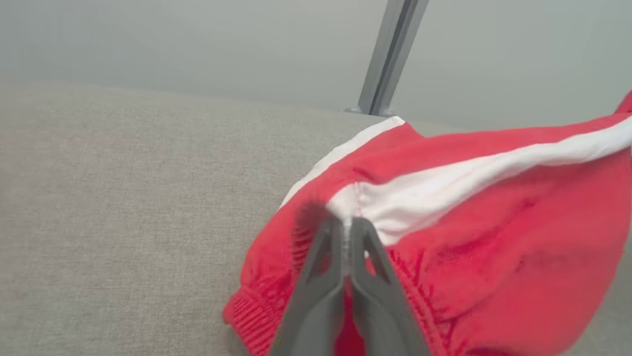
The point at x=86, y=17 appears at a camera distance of 22 inches.
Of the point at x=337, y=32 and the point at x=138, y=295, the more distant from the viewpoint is the point at x=337, y=32.
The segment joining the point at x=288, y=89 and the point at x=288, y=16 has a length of 5 inches.
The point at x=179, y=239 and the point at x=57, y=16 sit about 20 inches from each other.
